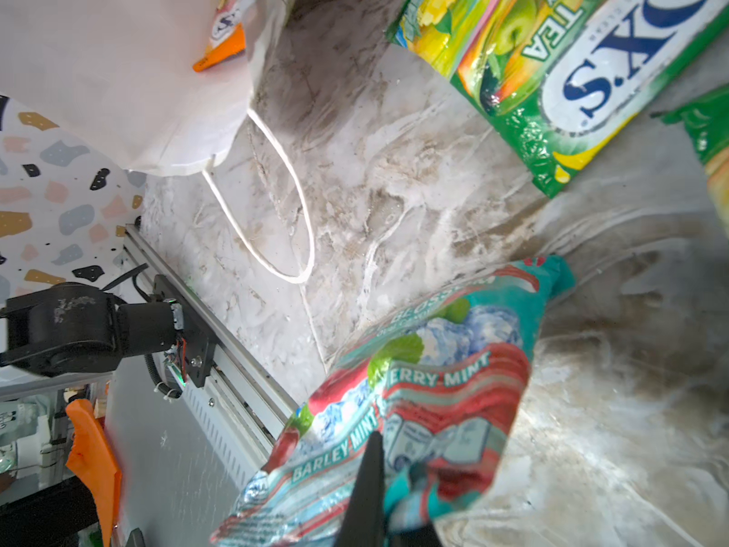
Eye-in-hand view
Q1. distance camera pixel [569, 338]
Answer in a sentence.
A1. In this image, the depth of pixel [569, 338] is roughly 15 centimetres.

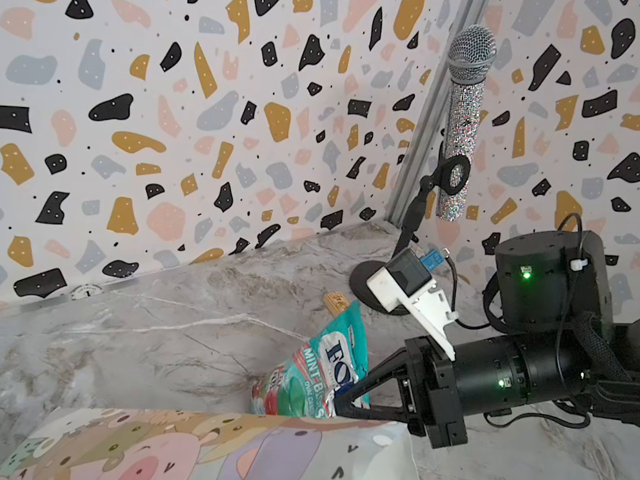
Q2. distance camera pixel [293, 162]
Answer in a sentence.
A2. In this image, the depth of pixel [293, 162] is roughly 71 centimetres.

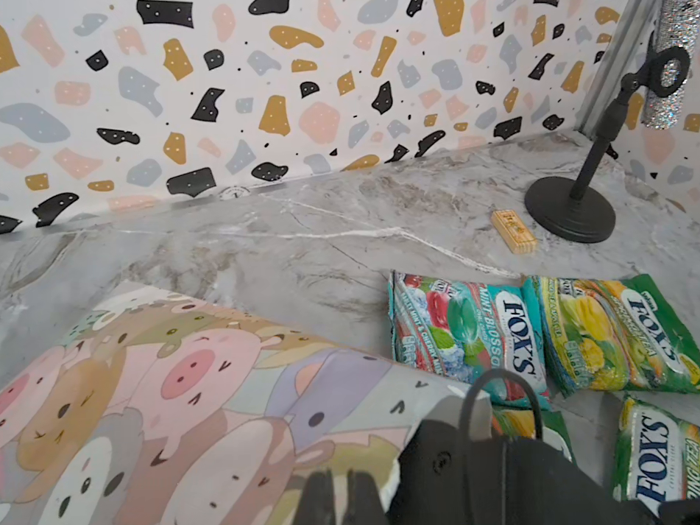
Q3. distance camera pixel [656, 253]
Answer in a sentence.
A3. In this image, the depth of pixel [656, 253] is roughly 62 centimetres.

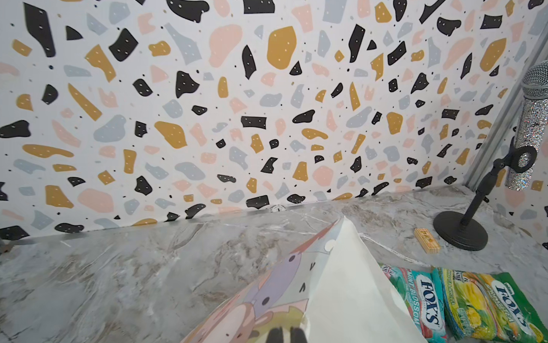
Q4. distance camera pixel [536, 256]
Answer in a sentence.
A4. In this image, the depth of pixel [536, 256] is roughly 52 centimetres.

